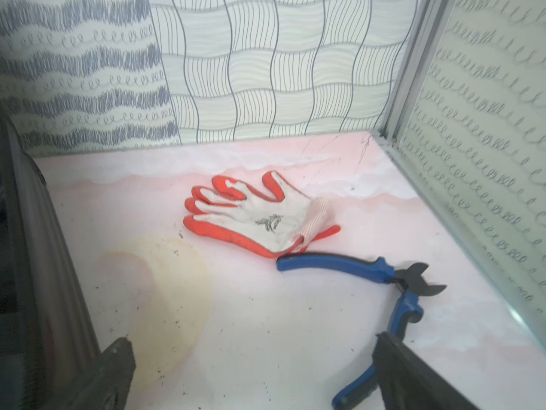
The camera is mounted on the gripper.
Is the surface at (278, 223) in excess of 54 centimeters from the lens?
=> No
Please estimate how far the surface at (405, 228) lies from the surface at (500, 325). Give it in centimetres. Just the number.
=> 11.2
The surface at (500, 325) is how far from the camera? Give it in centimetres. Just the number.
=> 23.6
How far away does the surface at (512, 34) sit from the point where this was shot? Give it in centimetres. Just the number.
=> 30.0
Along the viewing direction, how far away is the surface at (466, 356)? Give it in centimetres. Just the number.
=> 21.6
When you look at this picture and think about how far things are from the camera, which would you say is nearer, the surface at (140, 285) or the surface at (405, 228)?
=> surface at (140, 285)
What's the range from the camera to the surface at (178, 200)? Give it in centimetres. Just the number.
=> 32.9
